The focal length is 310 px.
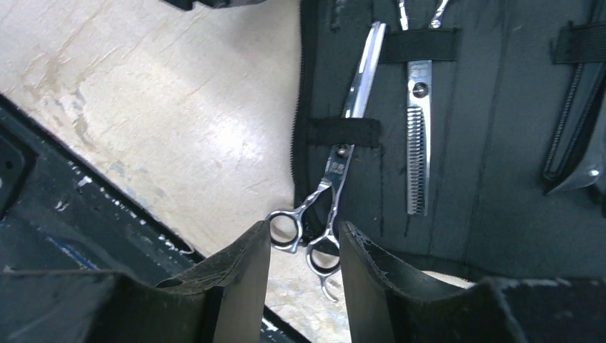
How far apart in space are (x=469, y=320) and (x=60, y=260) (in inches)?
11.79

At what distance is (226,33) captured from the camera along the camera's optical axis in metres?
0.187

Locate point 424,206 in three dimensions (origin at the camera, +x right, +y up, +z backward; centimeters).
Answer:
(6.7, -1.8, -18.0)

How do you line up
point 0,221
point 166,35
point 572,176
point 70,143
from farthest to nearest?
point 0,221 > point 70,143 > point 166,35 > point 572,176

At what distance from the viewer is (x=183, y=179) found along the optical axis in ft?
0.701

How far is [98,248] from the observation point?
0.234 metres

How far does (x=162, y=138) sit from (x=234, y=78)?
6.6cm

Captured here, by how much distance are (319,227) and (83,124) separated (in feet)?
0.596

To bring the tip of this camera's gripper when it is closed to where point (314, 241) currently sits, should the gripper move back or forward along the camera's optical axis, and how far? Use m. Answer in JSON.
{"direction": "forward", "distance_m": 0.054}

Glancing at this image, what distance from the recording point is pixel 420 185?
0.177m

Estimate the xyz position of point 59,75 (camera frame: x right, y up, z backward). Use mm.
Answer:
(-173, 70, -212)

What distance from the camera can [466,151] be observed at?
0.554 ft

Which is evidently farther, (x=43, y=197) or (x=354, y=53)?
(x=43, y=197)

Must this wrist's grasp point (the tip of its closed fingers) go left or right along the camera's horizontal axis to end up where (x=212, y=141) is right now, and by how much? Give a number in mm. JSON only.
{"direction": "left", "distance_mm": 61}

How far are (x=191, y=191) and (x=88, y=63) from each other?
0.110m

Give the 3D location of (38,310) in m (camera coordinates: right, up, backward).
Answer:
(-0.027, -0.013, -0.031)

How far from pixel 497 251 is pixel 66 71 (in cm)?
29.9

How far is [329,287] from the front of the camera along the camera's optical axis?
213 millimetres

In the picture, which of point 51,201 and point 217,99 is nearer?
point 217,99

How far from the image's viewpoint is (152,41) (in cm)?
19.6

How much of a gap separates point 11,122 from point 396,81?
0.272 metres

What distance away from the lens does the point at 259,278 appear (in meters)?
0.106

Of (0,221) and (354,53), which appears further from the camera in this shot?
(0,221)

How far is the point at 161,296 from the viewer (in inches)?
1.63

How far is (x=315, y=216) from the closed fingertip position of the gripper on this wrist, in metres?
0.050

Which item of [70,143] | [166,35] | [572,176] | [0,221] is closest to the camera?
[572,176]

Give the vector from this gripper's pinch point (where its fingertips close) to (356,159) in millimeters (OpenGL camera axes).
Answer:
(30, 36, -35)
